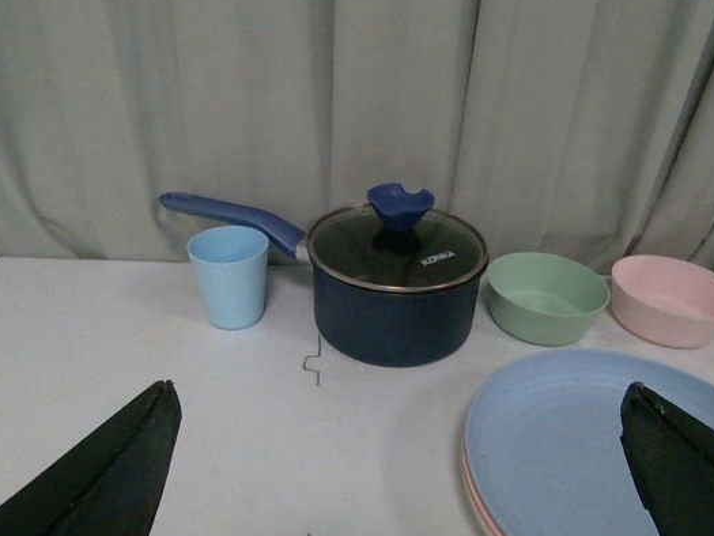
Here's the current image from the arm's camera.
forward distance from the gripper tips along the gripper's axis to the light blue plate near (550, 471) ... 188mm
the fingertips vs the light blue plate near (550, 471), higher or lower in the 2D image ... Higher
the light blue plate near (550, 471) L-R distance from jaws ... Right 143mm
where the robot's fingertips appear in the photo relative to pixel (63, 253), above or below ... Below
